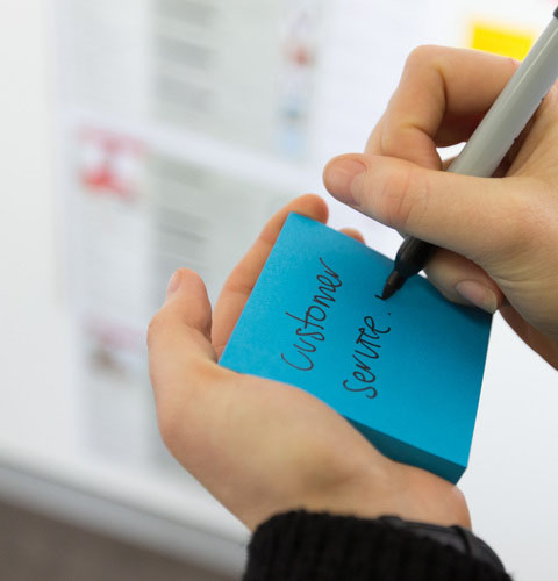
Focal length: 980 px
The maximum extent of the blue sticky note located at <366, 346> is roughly 80 mm.
